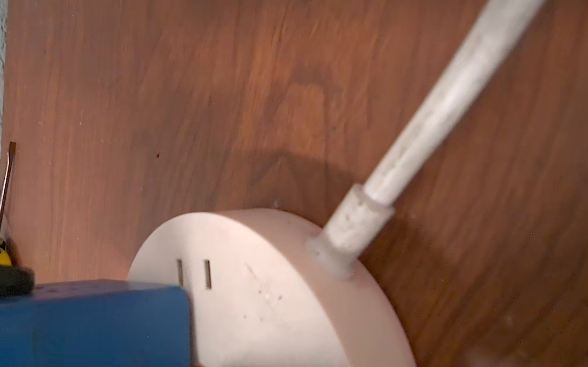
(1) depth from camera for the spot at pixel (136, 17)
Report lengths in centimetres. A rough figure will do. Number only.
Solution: 18
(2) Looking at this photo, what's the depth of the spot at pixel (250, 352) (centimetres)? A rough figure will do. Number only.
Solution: 9
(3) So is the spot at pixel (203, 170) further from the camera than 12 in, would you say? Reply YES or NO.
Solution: NO
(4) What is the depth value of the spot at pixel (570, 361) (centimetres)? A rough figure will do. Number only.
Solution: 8
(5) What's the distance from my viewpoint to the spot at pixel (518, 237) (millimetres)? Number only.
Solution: 89
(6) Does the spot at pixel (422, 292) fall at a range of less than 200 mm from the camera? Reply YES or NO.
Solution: YES
